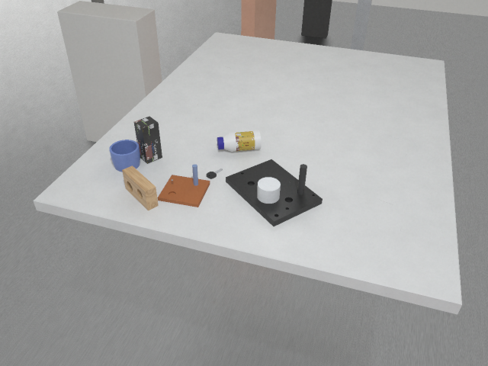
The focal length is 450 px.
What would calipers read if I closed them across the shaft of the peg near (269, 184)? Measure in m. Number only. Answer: 0.046
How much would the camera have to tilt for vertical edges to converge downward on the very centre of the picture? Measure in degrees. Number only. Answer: 52
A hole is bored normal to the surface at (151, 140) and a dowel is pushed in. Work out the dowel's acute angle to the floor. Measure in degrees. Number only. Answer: 0
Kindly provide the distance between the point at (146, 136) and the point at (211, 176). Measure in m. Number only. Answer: 0.171
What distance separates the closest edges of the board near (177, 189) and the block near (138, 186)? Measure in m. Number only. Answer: 0.008
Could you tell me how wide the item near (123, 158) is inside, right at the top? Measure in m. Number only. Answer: 0.056
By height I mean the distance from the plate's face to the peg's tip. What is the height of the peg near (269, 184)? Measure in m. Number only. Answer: 0.033
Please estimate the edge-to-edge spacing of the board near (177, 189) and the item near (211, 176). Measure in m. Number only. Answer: 0.017
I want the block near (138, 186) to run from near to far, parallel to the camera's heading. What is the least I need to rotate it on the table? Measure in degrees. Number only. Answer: 41
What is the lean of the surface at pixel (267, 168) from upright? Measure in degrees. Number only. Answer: 90
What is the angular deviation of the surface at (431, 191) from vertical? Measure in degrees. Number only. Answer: 90
